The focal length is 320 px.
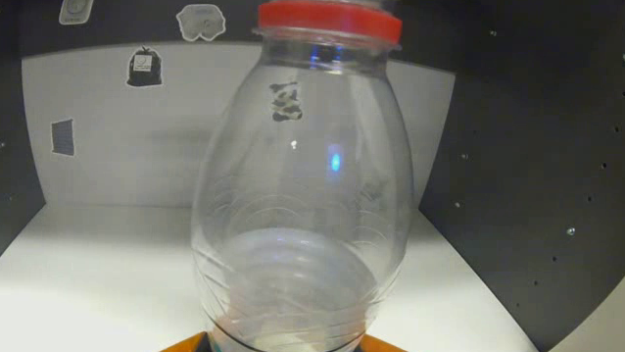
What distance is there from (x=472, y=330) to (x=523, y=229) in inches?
4.24

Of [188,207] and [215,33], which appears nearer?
[215,33]

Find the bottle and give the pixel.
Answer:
(303, 195)

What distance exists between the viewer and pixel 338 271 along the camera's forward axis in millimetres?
65

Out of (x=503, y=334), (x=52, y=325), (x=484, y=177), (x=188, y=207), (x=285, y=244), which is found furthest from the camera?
(x=188, y=207)

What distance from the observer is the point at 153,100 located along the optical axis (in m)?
0.270

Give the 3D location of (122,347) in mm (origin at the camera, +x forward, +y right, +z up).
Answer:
(151, -124, -131)

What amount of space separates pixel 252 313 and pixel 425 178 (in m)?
0.362

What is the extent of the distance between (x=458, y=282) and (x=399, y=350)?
0.193 m

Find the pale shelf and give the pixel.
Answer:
(81,283)

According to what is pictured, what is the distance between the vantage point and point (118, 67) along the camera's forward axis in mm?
243

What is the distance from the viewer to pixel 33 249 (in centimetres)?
20.9

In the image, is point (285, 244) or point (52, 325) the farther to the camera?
point (52, 325)

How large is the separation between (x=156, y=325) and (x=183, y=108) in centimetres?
22.3

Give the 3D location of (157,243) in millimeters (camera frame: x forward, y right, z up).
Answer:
(268, -148, -74)

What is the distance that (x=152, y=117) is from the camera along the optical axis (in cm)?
27.8

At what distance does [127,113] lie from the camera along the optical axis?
269 millimetres

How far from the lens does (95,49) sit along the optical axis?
0.227 meters

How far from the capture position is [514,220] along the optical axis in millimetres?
242
